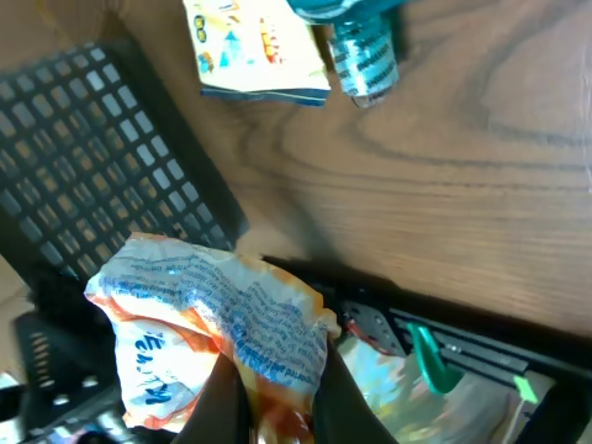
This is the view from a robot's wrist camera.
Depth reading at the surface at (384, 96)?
253 millimetres

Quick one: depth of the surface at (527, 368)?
283 millimetres

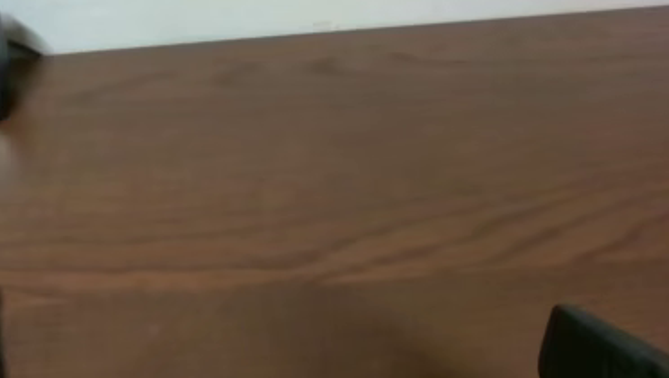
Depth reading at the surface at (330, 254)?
339 millimetres

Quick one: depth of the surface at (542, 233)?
358 millimetres

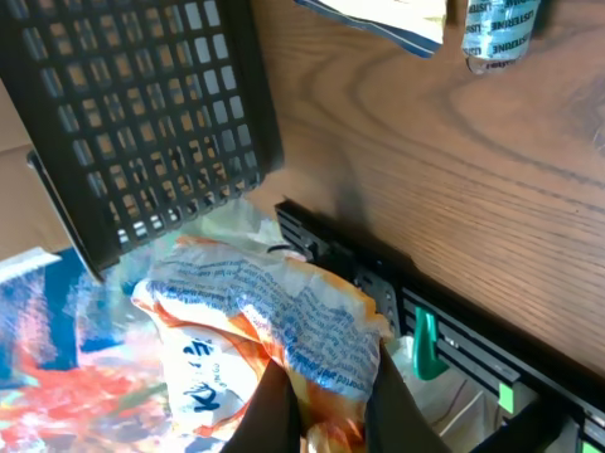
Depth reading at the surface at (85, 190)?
454 millimetres

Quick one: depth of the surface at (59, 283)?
890 millimetres

